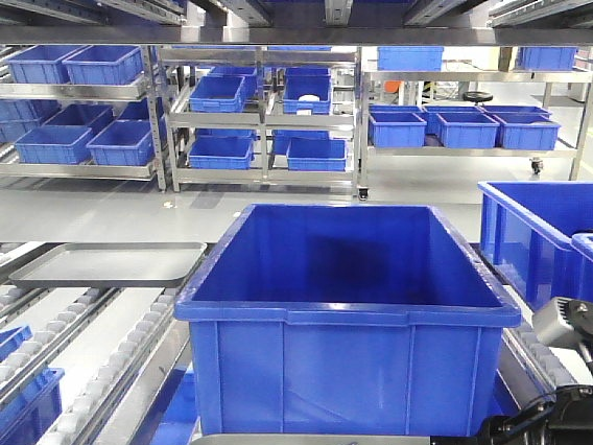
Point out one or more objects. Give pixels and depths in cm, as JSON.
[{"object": "large blue bin", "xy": [307, 319], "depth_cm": 50.9}]
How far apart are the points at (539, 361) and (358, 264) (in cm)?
36.3
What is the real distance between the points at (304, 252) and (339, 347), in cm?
44.9
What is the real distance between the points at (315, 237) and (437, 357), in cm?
47.2
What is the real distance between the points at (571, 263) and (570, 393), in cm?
50.3
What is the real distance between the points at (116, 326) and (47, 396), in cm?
96.1
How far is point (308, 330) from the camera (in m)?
0.539
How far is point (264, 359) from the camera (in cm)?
54.8
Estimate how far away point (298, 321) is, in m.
0.510
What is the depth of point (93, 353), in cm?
208.8
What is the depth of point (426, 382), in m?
0.554
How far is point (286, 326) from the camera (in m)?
0.533
